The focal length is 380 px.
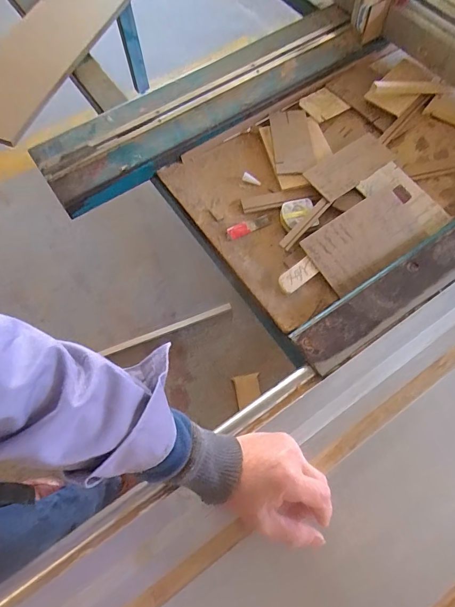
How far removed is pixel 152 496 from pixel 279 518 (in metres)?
0.150

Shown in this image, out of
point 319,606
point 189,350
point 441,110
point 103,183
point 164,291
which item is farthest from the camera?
point 164,291

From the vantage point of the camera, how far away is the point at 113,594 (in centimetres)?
39.2

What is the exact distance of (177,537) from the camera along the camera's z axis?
40.9 cm

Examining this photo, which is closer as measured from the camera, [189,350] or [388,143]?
[388,143]

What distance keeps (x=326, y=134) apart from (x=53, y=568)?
74.2 cm

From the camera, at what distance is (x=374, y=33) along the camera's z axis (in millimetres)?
711

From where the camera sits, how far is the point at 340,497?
1.385 ft

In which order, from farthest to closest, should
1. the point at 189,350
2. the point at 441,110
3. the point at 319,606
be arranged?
the point at 189,350, the point at 441,110, the point at 319,606

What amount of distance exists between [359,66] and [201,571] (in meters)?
0.838

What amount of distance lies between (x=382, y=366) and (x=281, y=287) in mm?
174

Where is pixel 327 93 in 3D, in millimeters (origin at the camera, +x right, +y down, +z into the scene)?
(185, -389, 710)

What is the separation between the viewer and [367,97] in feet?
2.216

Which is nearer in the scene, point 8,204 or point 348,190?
point 348,190

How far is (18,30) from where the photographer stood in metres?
0.968

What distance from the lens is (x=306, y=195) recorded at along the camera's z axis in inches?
24.23

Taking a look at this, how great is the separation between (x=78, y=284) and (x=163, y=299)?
1.131 ft

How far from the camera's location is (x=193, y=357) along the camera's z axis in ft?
4.298

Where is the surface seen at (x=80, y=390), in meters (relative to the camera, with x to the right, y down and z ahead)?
(-0.120, 0.071, 0.314)

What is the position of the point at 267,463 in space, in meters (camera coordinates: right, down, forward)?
(0.039, 0.157, 0.375)

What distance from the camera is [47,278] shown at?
1.510m

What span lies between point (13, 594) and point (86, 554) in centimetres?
8.2
